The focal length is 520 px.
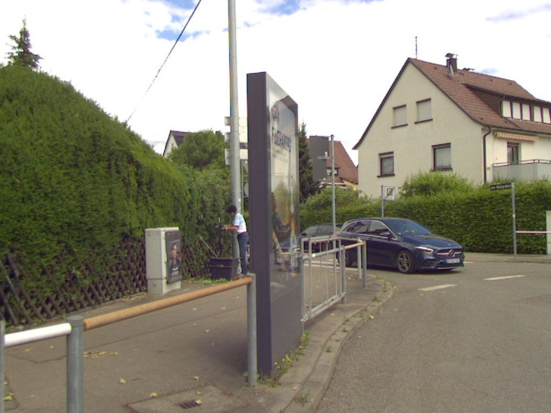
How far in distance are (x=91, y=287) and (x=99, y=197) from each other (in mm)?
1300

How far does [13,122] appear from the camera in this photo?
19.6ft

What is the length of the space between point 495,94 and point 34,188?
3051 cm

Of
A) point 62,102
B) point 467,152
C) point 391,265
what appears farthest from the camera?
point 467,152

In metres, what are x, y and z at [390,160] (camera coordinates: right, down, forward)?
(7.47, -2.93, 34.61)

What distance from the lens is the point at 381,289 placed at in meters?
9.76

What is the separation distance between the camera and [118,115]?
933cm

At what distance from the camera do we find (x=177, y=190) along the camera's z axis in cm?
982

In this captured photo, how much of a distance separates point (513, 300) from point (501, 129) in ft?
72.3

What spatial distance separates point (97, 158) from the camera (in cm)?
729

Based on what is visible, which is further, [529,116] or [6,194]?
[529,116]

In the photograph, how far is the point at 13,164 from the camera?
5759 millimetres

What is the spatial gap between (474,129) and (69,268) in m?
26.5

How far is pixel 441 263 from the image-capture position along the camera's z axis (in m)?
14.2

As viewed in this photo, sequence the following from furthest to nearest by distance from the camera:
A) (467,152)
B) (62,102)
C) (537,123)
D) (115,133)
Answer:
(537,123) → (467,152) → (115,133) → (62,102)

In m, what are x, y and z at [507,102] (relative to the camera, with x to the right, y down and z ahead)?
(13.41, -5.81, 31.06)

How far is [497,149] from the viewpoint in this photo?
28992 millimetres

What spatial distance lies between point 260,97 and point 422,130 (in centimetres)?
2901

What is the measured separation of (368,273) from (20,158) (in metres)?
9.07

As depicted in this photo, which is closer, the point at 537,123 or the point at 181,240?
the point at 181,240

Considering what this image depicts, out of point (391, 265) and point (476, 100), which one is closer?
point (391, 265)

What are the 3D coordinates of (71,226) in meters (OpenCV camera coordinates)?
(-2.66, 0.25, 6.62)

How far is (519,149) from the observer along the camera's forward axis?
30884 millimetres
